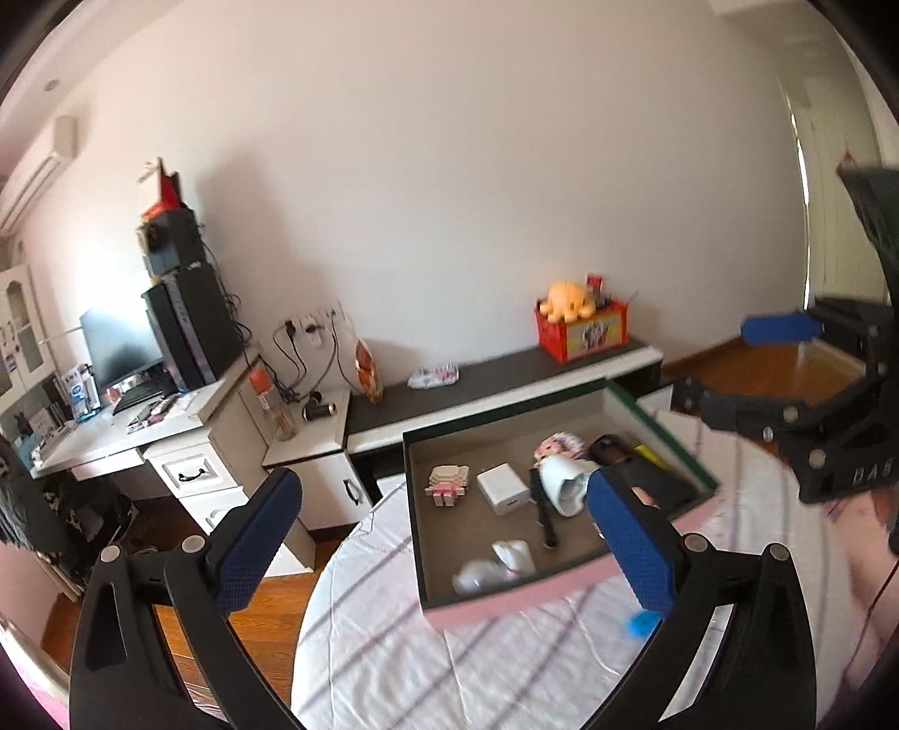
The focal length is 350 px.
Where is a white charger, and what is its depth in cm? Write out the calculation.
Location: (504, 488)
Endpoints: (485, 497), (521, 479)
Apparent size = √((521 − 485)² + (497 − 479)²) = 40 px
Physical size ≈ 4.2 cm
Depth = focal length × physical size ÷ apparent size = 350 × 4.2 ÷ 40 = 36.8 cm
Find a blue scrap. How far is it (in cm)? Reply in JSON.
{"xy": [644, 624], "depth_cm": 18.2}
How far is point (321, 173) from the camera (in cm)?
103.3
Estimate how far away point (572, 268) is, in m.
1.319
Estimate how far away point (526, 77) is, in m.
0.984
